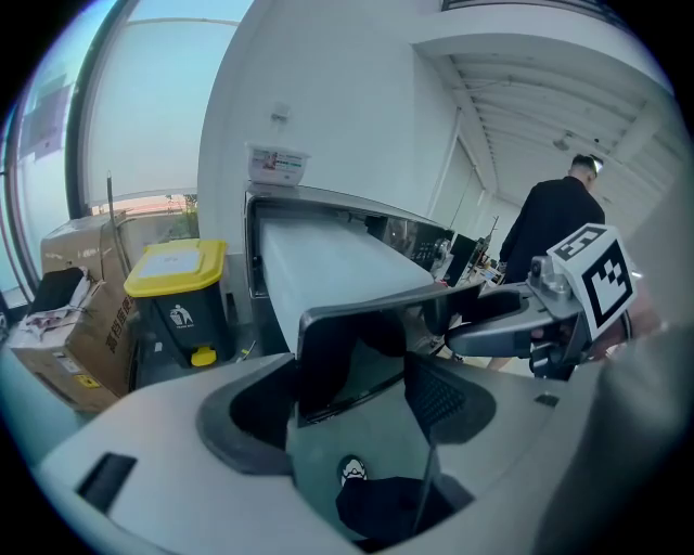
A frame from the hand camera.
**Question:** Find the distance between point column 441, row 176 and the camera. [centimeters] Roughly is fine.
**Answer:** Somewhere near 169 cm.

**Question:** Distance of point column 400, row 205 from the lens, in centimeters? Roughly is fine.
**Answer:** It's roughly 152 cm from the lens.

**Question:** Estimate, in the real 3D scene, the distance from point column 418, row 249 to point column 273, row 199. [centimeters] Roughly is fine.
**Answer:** Best guess: 31 cm.

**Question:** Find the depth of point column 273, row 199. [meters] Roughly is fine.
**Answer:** About 0.17 m from the camera.

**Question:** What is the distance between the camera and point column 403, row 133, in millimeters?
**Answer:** The depth is 1080 mm.

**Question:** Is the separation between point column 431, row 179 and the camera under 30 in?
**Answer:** no

